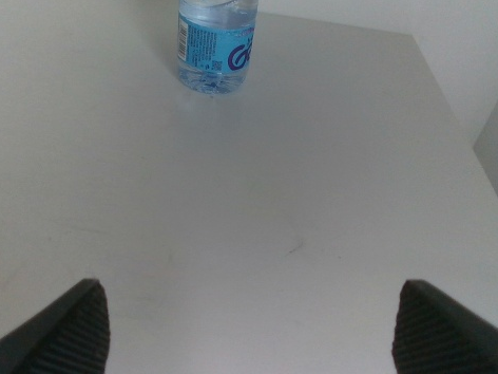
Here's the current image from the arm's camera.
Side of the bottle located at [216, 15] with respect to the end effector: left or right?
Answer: I'd say left.
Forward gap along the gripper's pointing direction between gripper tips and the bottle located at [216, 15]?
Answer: Looks like 0.304 m.
